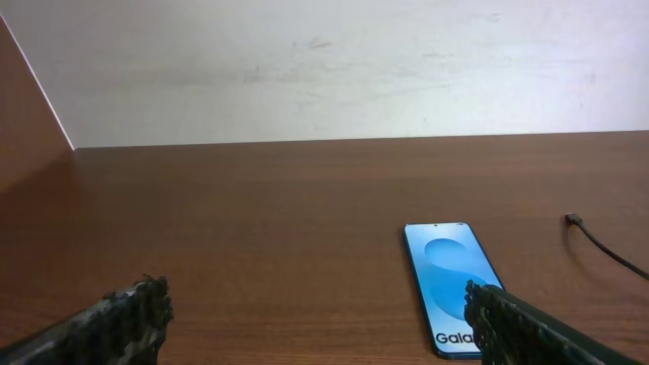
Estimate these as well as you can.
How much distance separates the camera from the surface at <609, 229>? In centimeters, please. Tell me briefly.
Looking through the camera, the surface at <609, 229> is about 36.5 centimeters away.
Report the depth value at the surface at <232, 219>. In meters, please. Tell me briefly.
The camera sees the surface at <232, 219> at a depth of 0.427 meters.
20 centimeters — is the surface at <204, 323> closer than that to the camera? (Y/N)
N
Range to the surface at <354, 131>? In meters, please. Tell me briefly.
In camera coordinates, the surface at <354, 131> has a depth of 0.623 meters.
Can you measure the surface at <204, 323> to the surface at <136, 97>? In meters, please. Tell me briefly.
The surface at <204, 323> and the surface at <136, 97> are 0.506 meters apart.
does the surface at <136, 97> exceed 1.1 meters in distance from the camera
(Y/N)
N
